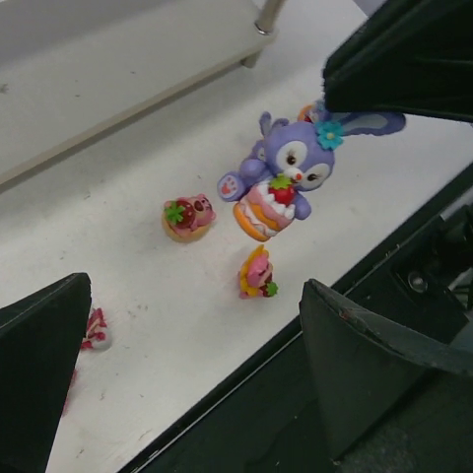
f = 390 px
Give the sideways direction in the photo in which the purple-blue bunny must be moved to align with the gripper. Return JSON. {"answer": "left"}
If the purple-blue bunny stays put, which way does the small cake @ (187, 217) go to reach it, right or left? Return JSON. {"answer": "right"}
Would a 3.5cm advance of the gripper push its fingertips past the spot where they're even with the purple-blue bunny? Return JSON. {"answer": false}
compared to the purple-blue bunny, is the small cake closer to or farther from the camera? Return JSON. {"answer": "farther"}
